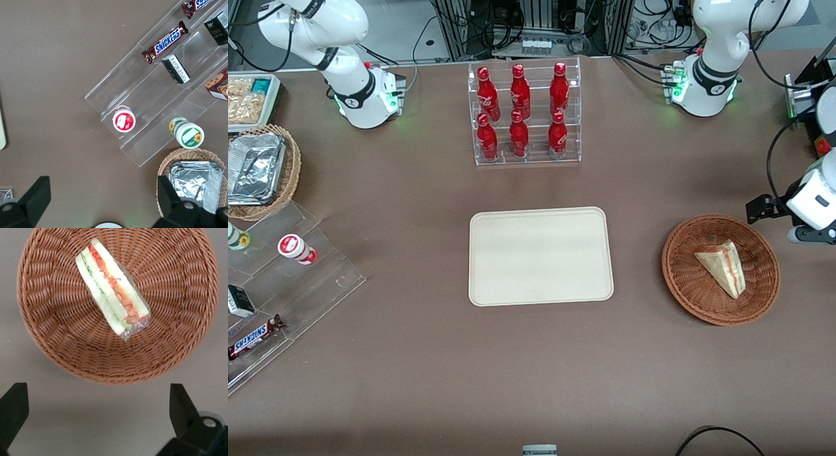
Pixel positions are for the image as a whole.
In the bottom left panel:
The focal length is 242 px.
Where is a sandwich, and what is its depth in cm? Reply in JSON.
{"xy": [112, 289], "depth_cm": 30.1}
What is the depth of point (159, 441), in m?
0.47
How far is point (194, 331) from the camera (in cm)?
37.0
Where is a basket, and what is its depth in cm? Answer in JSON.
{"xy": [183, 238], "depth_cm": 35.4}
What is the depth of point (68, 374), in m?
0.43
